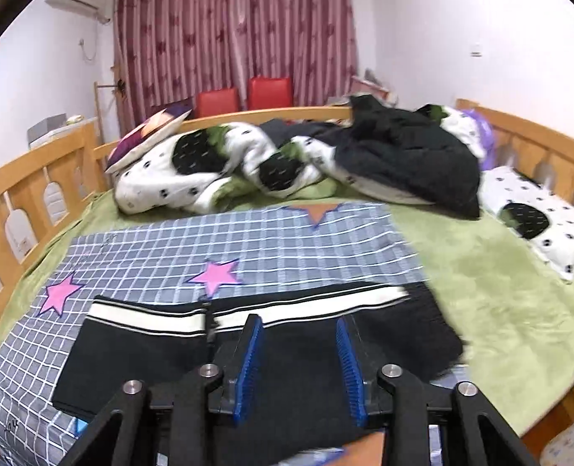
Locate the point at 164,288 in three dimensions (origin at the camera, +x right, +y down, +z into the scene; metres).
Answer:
(-0.256, 0.110, 0.484)

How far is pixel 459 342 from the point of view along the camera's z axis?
27.4cm

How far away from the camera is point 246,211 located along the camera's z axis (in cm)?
70.9

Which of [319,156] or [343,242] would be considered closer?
[343,242]

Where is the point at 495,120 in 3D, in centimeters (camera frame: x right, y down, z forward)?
(103.1, -60.4, 89.3)

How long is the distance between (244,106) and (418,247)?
2.082 m

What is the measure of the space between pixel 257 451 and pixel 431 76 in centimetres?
202.5

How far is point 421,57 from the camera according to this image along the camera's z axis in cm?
138.6

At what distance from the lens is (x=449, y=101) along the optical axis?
1.226 metres

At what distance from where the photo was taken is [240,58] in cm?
190.6

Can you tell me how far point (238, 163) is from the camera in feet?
2.494

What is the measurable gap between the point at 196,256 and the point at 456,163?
2.533ft

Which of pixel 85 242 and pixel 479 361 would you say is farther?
pixel 85 242

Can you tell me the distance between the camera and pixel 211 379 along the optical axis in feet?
0.228

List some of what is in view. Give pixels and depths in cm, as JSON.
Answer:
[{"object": "checked sheet", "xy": [253, 247], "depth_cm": 58.6}]

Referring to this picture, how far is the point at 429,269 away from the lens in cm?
48.2

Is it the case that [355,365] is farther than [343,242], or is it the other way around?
[343,242]

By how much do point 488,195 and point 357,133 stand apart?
1.833 feet
